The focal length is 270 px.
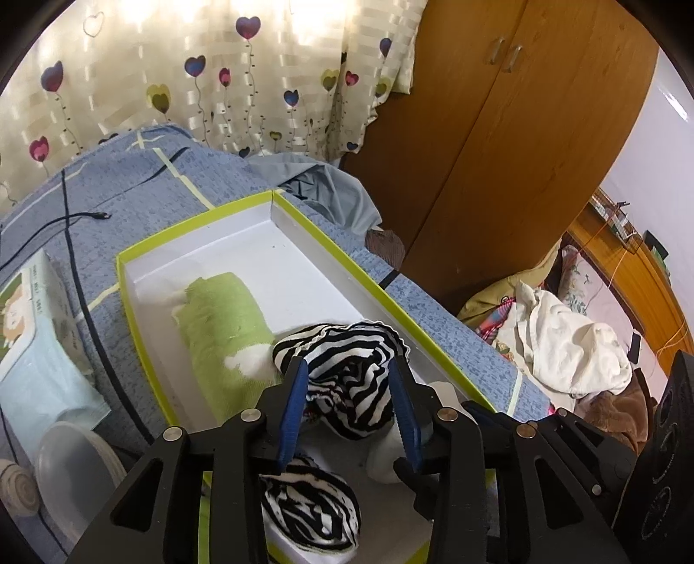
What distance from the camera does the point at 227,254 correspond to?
8.33 inches

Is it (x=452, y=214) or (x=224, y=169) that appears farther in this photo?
(x=452, y=214)

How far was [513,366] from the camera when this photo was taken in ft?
0.699

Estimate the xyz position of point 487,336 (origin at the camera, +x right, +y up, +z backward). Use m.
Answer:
(0.399, -0.119, -0.679)

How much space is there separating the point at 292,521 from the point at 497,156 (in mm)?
853

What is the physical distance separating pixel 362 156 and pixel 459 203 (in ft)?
1.280

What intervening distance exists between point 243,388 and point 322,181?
61.3 cm

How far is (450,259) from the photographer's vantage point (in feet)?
2.970

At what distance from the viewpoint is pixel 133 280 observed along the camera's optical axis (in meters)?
0.170

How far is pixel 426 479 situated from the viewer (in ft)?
0.327

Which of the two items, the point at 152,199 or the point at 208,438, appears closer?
the point at 208,438

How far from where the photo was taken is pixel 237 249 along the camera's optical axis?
217 mm

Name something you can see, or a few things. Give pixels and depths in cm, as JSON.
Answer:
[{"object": "green roll", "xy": [220, 320], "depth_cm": 13.8}, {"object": "green-rimmed box", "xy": [390, 300], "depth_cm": 17.9}]

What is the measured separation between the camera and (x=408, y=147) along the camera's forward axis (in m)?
0.765

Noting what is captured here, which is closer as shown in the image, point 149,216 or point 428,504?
point 428,504

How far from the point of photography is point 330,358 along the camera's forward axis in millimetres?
145

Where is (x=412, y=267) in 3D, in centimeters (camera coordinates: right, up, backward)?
(26.1, 10.7, -103.8)

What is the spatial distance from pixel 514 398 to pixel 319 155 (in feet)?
2.792
